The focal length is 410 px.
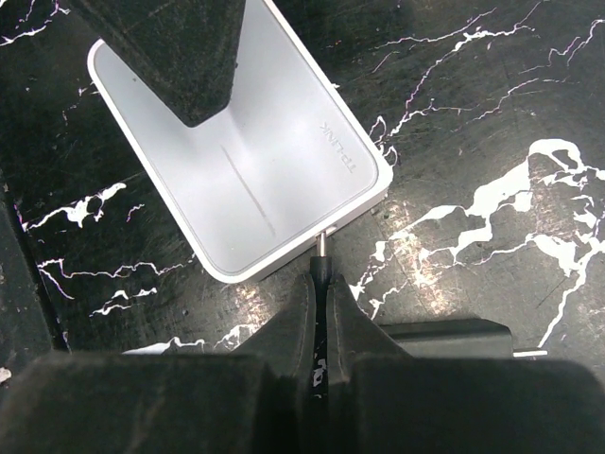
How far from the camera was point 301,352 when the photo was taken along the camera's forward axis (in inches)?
3.11

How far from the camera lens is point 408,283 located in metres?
0.15

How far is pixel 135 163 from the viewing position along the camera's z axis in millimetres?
170

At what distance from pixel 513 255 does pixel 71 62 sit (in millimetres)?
197

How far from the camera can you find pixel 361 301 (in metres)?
0.16

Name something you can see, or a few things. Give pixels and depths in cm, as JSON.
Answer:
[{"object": "white box", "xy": [277, 189], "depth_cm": 13.9}, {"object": "metal pin", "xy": [320, 248], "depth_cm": 13.9}]

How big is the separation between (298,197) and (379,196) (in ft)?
0.09

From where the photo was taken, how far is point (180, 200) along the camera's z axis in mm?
141

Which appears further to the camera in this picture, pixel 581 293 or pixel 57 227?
pixel 57 227

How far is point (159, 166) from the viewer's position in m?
0.14

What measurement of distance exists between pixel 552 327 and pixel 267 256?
0.11m

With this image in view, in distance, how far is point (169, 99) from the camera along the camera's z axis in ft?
0.32

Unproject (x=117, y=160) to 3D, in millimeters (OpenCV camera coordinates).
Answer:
(-75, -27, 171)

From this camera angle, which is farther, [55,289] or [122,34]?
[55,289]

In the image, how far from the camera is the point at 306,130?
14.0cm

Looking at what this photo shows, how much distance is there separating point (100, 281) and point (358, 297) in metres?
0.10

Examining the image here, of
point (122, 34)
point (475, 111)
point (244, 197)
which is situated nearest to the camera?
point (122, 34)

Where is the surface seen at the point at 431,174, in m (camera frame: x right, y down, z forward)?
(0.051, -0.021, 0.159)
